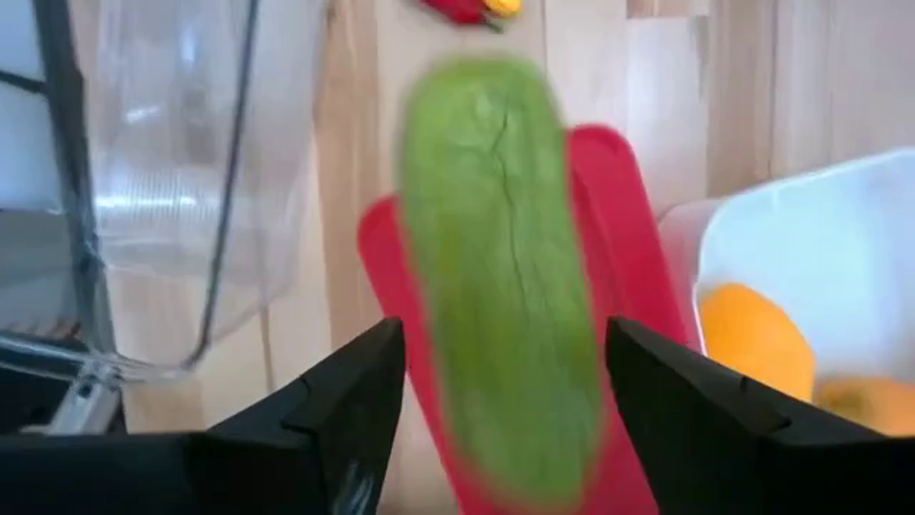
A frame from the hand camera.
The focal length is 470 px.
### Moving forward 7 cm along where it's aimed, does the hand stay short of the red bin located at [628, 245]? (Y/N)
Y

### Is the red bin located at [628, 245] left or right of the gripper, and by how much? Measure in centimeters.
6.2 right

